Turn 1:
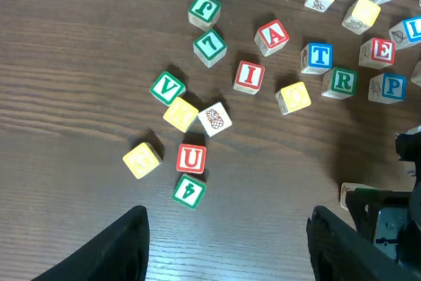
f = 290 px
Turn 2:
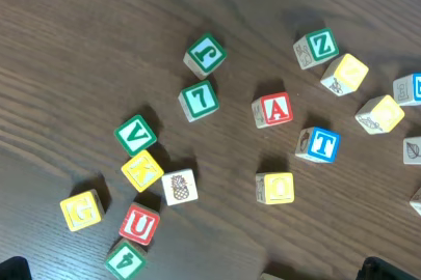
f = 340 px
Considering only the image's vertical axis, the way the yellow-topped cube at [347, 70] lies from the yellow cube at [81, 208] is up.
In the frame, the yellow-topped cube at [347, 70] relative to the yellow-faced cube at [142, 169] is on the right.
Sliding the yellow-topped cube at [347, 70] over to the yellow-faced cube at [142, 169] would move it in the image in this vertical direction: down.
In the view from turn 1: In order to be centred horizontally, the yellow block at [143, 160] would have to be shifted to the right.
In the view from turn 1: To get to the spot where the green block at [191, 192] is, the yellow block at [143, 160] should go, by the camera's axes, 5.3 cm to the right, 3.6 cm down and 0.1 cm forward.
